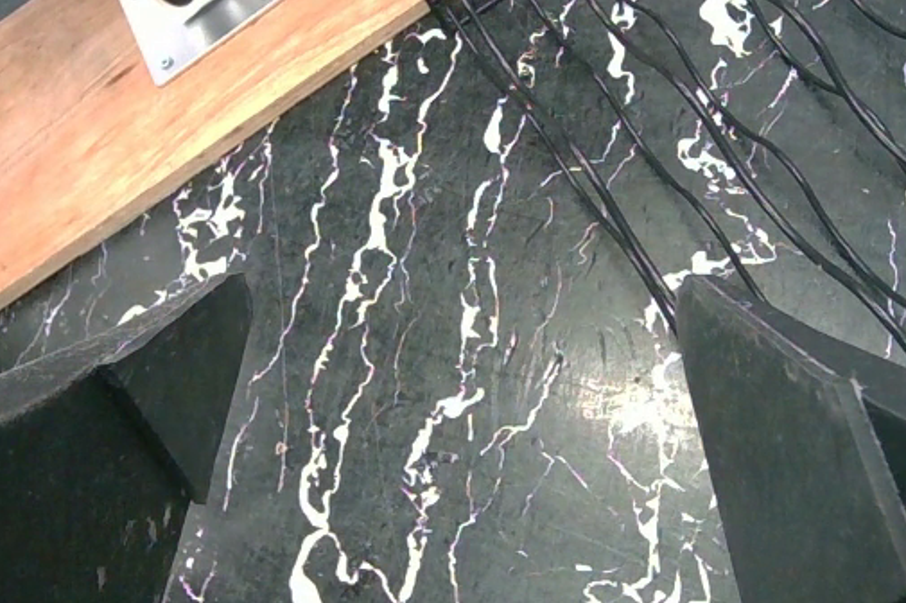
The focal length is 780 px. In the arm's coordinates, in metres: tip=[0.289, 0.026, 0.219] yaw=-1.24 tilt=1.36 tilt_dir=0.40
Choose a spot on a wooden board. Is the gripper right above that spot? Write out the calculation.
Wooden board: pixel (65, 144)
Where the gripper would land: (617, 448)
Gap right in the image ~ -0.324 m
Gap up in the image ~ 0.198 m
Image right, in the arm's axes = (cos(yaw), sin(yaw)) = (cos(-1.24), sin(-1.24)) = (0.325, -0.946)
Image up, in the arm's axes = (-sin(yaw), cos(yaw)) = (0.946, 0.325)
Move = gap right * image right + gap up * image up = -0.324 * (0.325, -0.946) + 0.198 * (0.946, 0.325) = (0.082, 0.371) m
New position = tip + move = (0.289, 0.026) + (0.082, 0.371) = (0.371, 0.397) m
Distance to move = sqrt(0.082**2 + 0.371**2) = 0.380 m
Lined up (within 0.02 m)? 0.380 >= 0.02, so no
